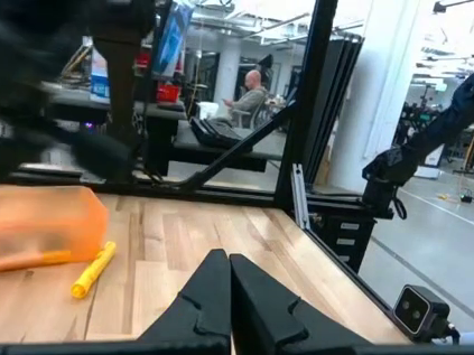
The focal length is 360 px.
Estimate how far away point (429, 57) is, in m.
4.04
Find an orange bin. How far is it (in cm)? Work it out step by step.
Location: (33, 227)
Endpoints: (22, 188), (32, 267)
Size in the image = √((32 − 22)² + (267 − 188)²) = 80 px
Actual size ≈ 9.7 cm
Depth = focal length × actual size ÷ size in the image = 360 × 9.7 ÷ 80 = 43.6 cm
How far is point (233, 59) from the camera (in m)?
3.91
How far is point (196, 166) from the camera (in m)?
0.94
